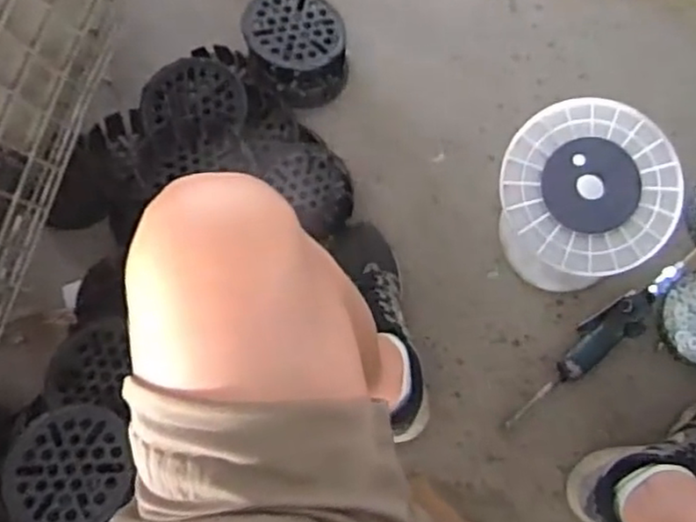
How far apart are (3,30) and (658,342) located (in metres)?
0.815

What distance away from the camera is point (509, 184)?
0.693 m

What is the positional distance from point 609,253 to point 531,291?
0.217 metres

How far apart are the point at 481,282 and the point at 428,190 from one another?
0.149 m

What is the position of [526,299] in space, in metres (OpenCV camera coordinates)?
(0.244, 0.053, 0.874)

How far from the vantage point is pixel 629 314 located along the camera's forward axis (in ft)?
2.641

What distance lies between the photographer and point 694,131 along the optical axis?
89.5 centimetres

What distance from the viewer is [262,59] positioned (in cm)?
91.4

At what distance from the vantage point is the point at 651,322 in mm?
831

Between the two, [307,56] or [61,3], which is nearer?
[61,3]

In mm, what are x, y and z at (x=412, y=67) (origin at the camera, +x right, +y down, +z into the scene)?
(99, -283, 977)

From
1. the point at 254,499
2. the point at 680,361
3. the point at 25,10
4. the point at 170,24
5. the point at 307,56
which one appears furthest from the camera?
the point at 170,24

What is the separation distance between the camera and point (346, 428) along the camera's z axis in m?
0.472

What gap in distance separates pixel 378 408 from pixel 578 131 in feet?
1.255

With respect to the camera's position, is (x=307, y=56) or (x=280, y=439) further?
(x=307, y=56)

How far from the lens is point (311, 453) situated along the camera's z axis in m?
0.444

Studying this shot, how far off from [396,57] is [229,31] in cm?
24.7

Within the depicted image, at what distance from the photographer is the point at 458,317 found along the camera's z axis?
0.895 m

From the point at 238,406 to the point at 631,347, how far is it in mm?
602

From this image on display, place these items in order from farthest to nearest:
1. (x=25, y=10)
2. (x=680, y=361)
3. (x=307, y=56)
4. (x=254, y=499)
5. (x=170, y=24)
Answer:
1. (x=170, y=24)
2. (x=307, y=56)
3. (x=680, y=361)
4. (x=25, y=10)
5. (x=254, y=499)

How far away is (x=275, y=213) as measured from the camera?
0.450 meters

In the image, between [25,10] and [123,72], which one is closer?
[25,10]

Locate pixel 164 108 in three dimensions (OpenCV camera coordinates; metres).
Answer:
(-0.227, -0.195, 0.915)
